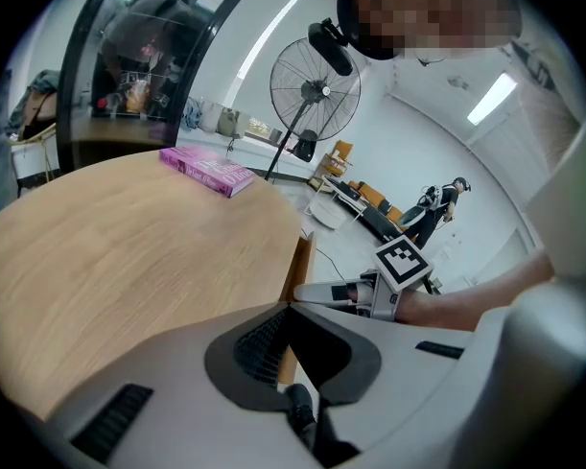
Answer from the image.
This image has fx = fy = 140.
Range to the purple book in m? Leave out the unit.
0.30
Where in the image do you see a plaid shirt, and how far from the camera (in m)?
Plaid shirt not visible.
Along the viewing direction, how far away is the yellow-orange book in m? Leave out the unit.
Not visible.
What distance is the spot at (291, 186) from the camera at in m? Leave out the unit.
2.12
